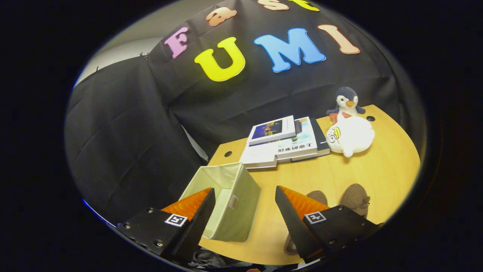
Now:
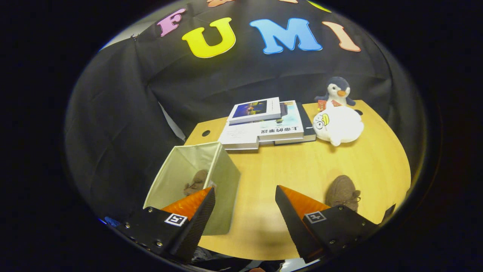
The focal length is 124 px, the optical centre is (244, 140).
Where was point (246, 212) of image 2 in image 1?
[264, 222]
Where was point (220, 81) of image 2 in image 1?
[237, 103]
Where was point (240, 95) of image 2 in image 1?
[256, 116]
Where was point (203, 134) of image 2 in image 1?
[225, 155]
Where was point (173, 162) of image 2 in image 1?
[199, 180]
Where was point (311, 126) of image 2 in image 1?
[324, 140]
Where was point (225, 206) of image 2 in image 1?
[246, 218]
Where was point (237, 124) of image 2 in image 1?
[257, 144]
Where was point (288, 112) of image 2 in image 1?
[302, 130]
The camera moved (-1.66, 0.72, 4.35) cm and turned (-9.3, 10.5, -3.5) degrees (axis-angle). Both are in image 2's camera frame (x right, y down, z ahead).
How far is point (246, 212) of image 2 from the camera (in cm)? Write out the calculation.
Same point in image 1: (264, 222)
Lens distortion: too large to triangulate
Estimated depth ~ 30.6 cm
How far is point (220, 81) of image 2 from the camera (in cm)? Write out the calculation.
Same point in image 1: (237, 103)
Lens distortion: too large to triangulate
Estimated depth ~ 67.6 cm
